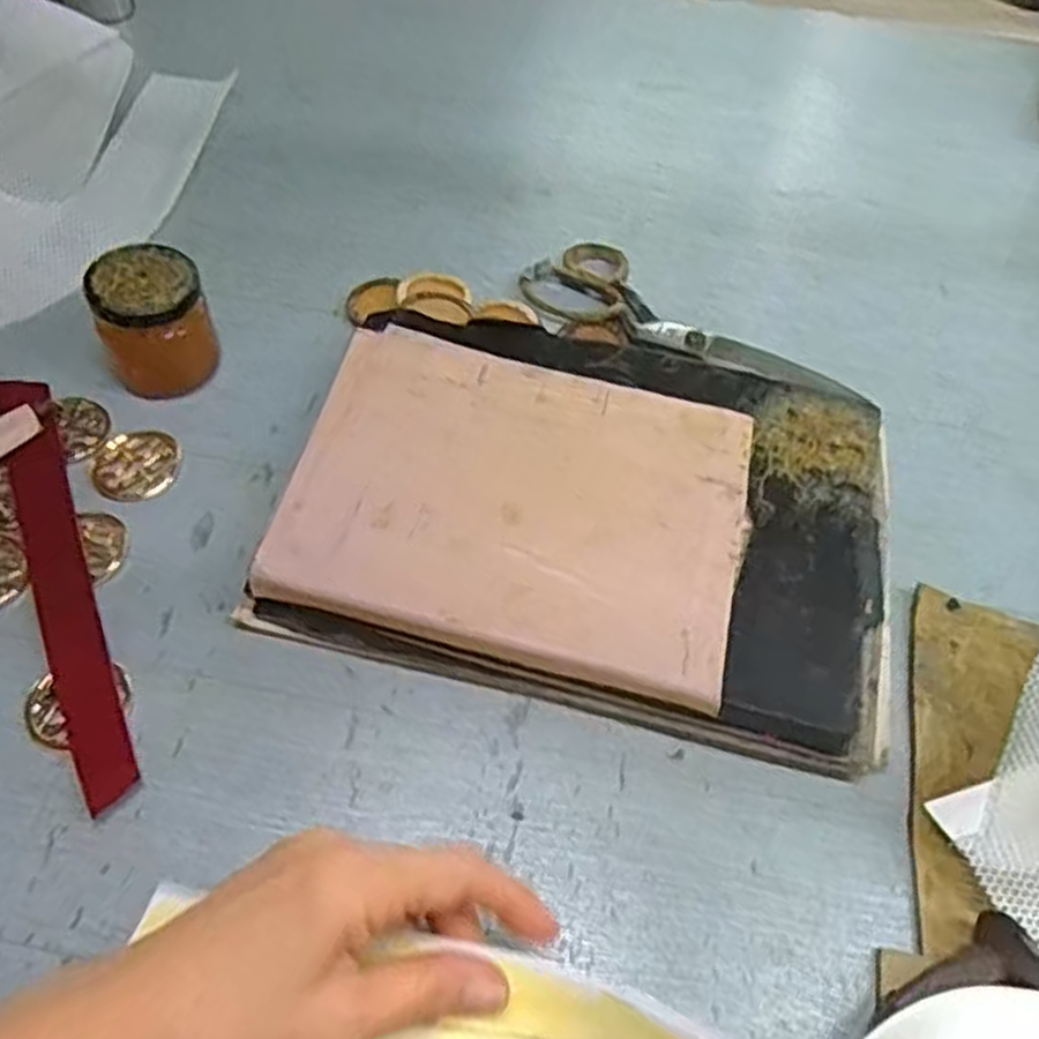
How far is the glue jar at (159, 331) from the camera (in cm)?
49.9
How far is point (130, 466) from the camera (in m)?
0.481
